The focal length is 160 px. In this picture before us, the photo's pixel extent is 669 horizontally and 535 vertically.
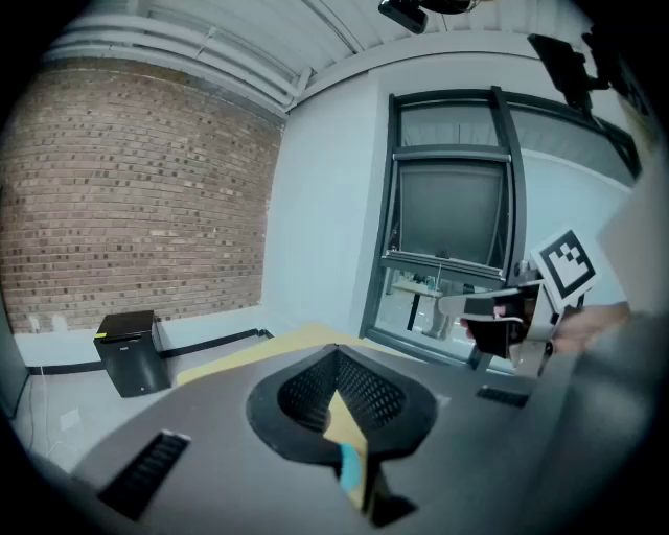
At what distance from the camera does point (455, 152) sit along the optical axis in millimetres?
783

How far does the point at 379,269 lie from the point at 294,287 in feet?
2.435

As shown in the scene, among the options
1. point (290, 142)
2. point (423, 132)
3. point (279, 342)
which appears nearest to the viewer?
point (279, 342)

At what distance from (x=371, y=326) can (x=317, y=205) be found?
113.3 cm

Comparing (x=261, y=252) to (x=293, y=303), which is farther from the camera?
(x=261, y=252)

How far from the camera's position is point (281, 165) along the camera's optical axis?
1470 millimetres

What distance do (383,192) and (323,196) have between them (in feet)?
1.476

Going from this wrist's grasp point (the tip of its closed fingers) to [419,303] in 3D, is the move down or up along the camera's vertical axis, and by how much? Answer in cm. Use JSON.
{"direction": "down", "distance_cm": 25.7}

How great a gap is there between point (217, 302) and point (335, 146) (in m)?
1.754

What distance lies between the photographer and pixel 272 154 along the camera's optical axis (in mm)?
1459

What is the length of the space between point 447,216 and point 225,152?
1.969m

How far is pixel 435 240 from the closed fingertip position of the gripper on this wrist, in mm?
1256

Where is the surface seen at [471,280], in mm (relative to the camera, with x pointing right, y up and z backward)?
(869, -82, -805)

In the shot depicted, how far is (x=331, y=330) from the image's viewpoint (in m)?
0.694

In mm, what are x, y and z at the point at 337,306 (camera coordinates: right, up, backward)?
(25, -275, -1086)

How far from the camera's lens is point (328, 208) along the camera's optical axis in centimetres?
110.4

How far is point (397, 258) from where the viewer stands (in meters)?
1.101

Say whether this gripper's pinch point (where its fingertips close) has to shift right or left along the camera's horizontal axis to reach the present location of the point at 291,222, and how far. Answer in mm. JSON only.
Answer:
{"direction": "left", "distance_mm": 388}

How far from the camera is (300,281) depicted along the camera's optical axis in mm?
1301

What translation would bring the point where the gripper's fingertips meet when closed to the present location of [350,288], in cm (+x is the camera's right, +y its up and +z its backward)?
(10.4, -8.7, -90.9)

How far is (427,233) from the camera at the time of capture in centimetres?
110.5

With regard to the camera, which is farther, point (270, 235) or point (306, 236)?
point (270, 235)

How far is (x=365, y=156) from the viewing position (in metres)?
0.912

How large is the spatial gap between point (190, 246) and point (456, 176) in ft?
7.208

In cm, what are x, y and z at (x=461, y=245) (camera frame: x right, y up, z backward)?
(92.8, 16.3, -95.8)

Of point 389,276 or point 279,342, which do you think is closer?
point 279,342

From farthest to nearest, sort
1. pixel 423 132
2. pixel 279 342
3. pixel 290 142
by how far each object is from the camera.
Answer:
pixel 290 142 → pixel 423 132 → pixel 279 342
